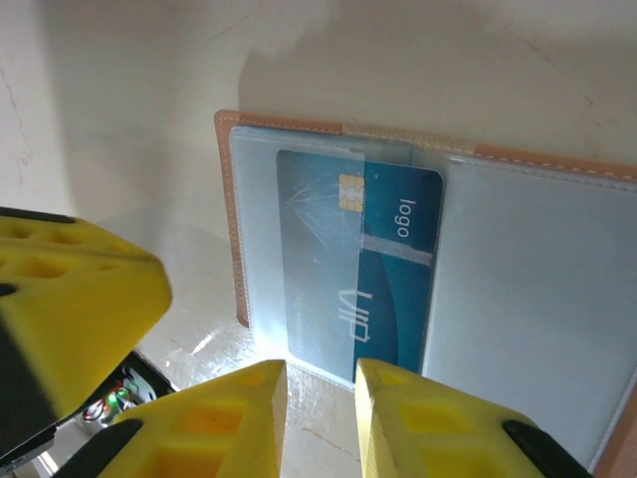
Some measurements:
- Give the depth of the blue card at pixel (383, 274) relative to the camera.
A) 18.5 centimetres B) 7.7 centimetres C) 11.9 centimetres
- C
- Give the depth of pixel (170, 143) relative to the camera.
A) 9.0 centimetres B) 19.1 centimetres
- B
- Give the depth of pixel (88, 17) relative to the camera.
A) 43.8 centimetres B) 29.5 centimetres C) 19.9 centimetres
- C
- Give the depth of pixel (143, 120) relative to the camera.
A) 20.0 centimetres B) 9.7 centimetres
- A
